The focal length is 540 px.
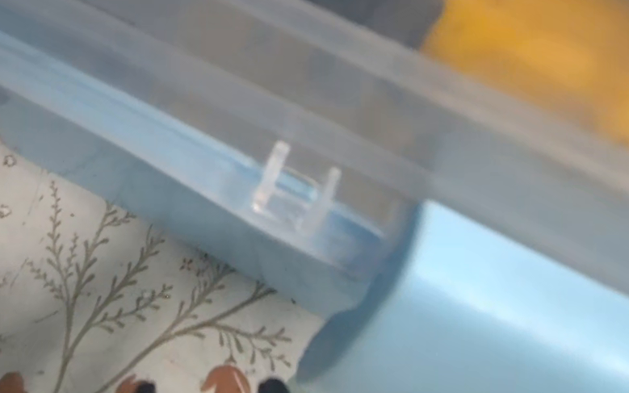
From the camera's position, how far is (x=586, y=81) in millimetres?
71

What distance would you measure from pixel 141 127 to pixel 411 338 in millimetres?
48

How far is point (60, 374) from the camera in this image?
0.137 metres

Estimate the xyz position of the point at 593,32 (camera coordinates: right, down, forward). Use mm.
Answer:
(31, -18, 67)

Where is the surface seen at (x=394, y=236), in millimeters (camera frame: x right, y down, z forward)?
(10, 4, 80)

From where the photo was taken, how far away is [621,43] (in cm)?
6.7

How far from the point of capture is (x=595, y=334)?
78mm

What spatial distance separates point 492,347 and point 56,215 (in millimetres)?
117

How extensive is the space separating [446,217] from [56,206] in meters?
0.114

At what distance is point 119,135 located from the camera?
83mm

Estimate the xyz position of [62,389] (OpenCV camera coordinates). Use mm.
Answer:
(-64, 45, 136)

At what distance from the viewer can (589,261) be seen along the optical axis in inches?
3.18

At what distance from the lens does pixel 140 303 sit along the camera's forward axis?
147 millimetres

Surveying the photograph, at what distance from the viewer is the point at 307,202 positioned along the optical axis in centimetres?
8.3

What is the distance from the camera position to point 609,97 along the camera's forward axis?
2.82 inches
